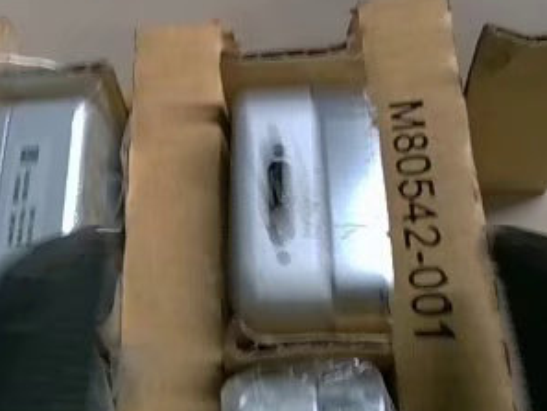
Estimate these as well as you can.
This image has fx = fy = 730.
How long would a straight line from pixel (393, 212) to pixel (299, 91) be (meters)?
0.027
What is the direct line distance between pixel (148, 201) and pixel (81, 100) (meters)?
0.022
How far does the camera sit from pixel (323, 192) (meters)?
0.115
